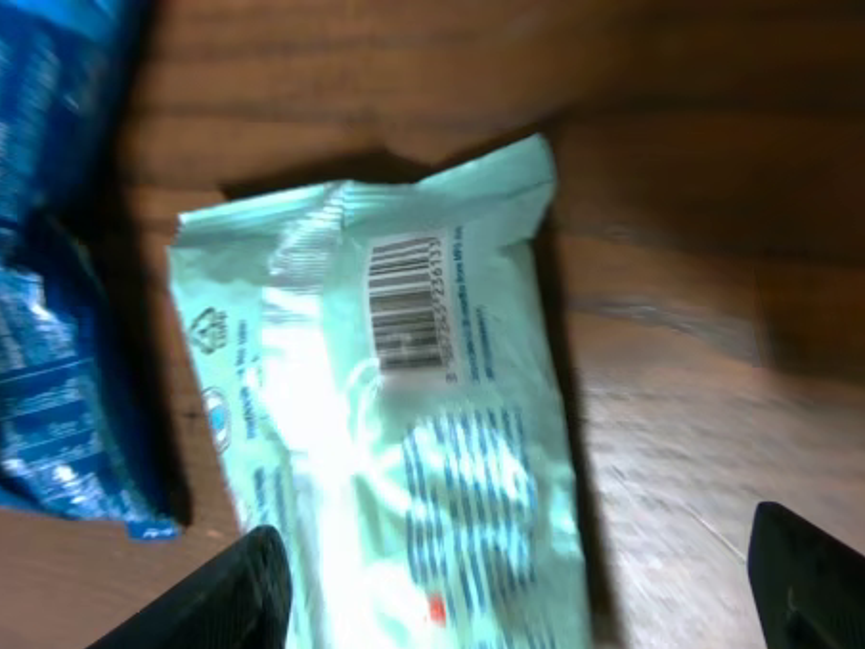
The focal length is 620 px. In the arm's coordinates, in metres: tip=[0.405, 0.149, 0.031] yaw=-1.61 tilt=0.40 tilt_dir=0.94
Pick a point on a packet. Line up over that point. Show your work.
Packet: at (391, 441)
Where the gripper would land: (538, 511)
Error right in the picture ≈ -0.025 m
Error up in the picture ≈ 0.013 m
Picture right, in the arm's axes = (cos(yaw), sin(yaw)) = (cos(-1.61), sin(-1.61)) = (-0.039, -0.999)
Picture up, in the arm's axes = (-sin(yaw), cos(yaw)) = (0.999, -0.039)
Move = error right × picture right + error up × picture up = -0.025 × (-0.039, -0.999) + 0.013 × (0.999, -0.039) = (0.014, 0.024) m
Goal = tip + move = (0.405, 0.149) + (0.014, 0.024) = (0.419, 0.173) m
Length of the move = √(0.014² + 0.024²) = 0.028 m
Lined up already (within 0.02 m)? 0.028 ≥ 0.02, so no
